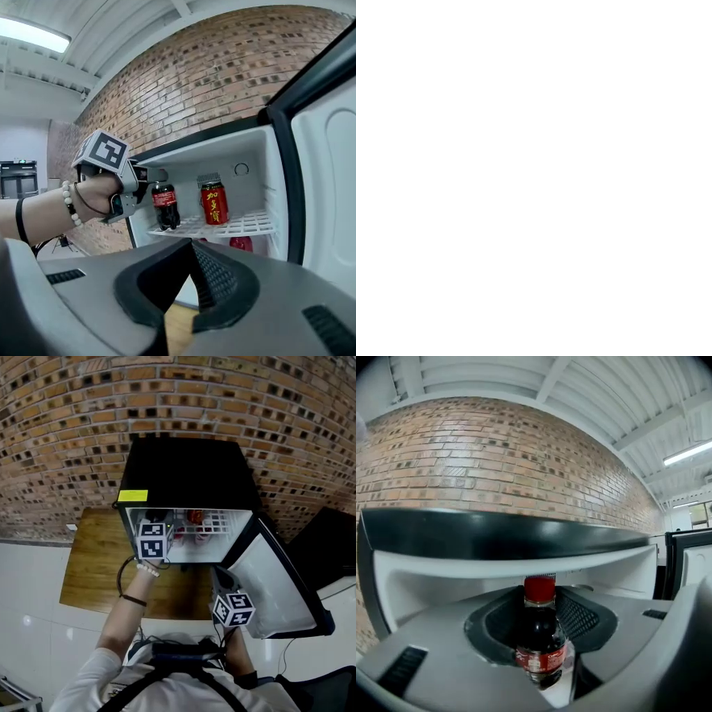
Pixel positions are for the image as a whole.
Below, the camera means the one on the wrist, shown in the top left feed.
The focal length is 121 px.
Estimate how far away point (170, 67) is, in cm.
69.8
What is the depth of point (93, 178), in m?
0.186
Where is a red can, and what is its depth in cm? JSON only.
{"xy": [215, 203], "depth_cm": 29.7}
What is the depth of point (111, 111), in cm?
97.1
